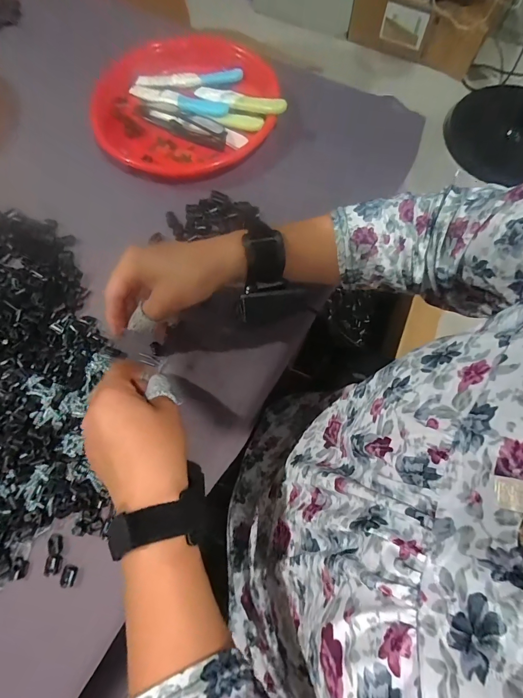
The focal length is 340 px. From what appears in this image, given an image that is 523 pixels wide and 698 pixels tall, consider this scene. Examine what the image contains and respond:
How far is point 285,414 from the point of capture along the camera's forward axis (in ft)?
1.465

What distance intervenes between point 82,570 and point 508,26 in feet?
7.371

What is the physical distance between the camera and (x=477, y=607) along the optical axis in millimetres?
141

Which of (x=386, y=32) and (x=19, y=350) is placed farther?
(x=386, y=32)

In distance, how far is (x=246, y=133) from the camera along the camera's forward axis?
18.49 inches

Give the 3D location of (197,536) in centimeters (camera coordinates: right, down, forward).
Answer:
(-7.4, 21.5, 38.8)

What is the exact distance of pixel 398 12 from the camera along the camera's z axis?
1.238 metres

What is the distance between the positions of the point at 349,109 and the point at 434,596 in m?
0.608

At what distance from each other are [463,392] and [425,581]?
4.08 inches

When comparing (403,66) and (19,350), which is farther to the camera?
(403,66)

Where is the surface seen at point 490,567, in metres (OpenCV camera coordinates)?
(0.101, 0.096, 0.148)

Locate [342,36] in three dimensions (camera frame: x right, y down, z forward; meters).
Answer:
(0.332, -1.282, 1.385)

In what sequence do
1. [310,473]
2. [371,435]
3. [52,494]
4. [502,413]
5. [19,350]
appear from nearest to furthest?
[502,413]
[371,435]
[310,473]
[52,494]
[19,350]

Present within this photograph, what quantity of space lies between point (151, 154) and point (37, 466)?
0.399 meters

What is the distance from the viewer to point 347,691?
0.154m

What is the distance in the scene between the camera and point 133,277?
29.9 centimetres

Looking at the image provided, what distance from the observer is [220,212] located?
0.423 meters

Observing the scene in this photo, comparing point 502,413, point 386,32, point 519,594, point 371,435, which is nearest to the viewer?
point 519,594

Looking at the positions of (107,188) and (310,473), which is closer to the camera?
(310,473)

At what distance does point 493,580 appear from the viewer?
0.142 meters

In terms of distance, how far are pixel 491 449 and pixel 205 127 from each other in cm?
48.3

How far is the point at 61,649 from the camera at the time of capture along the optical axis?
0.937ft

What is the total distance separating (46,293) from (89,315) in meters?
0.051
